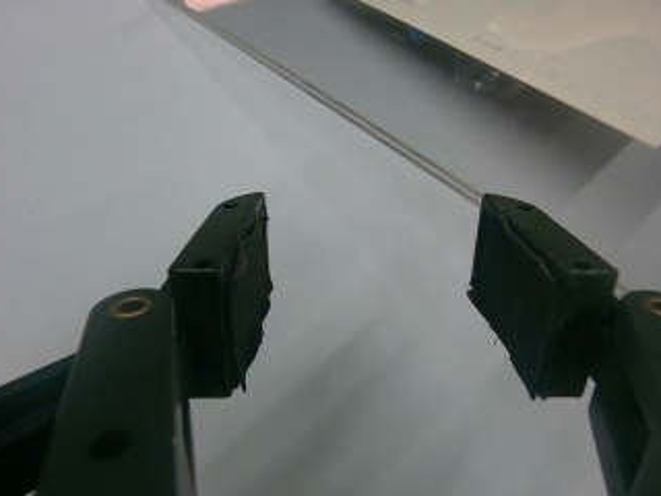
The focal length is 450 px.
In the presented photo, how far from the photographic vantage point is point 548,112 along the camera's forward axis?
0.212 m

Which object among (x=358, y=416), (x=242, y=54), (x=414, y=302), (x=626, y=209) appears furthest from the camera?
(x=242, y=54)

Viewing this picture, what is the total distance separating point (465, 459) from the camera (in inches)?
4.73

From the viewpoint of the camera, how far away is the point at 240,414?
0.399ft

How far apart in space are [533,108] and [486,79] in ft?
0.092

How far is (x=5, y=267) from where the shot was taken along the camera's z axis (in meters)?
0.140

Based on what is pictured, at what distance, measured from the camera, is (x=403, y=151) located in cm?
18.6

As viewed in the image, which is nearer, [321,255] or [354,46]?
[321,255]

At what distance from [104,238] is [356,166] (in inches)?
3.72

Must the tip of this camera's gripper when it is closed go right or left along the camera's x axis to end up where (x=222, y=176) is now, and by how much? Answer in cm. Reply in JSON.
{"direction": "left", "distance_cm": 4.9}

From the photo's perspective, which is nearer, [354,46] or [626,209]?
[626,209]

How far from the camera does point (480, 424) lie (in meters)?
0.126

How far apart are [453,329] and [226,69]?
0.499ft

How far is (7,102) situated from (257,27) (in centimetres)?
11.5

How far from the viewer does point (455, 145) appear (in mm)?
192

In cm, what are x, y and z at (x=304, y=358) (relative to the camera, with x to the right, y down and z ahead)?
(-0.7, 3.2, 13.2)

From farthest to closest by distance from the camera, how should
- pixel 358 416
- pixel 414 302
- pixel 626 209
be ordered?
pixel 626 209, pixel 414 302, pixel 358 416

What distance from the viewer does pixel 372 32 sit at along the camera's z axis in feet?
0.775

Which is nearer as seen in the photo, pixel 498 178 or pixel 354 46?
pixel 498 178

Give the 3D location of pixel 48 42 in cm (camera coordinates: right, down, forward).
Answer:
(-12.6, -9.2, 20.4)

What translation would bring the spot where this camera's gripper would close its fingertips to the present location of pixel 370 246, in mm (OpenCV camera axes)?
(6, 4, 49)

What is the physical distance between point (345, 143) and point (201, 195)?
0.205 feet

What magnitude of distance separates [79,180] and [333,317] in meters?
0.103

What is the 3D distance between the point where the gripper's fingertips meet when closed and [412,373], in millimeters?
51

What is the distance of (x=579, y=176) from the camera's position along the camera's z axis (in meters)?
0.188

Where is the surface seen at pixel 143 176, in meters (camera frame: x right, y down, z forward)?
(-0.068, -0.026, 0.165)

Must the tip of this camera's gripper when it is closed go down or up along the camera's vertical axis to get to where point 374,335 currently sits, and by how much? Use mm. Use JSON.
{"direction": "down", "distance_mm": 32}
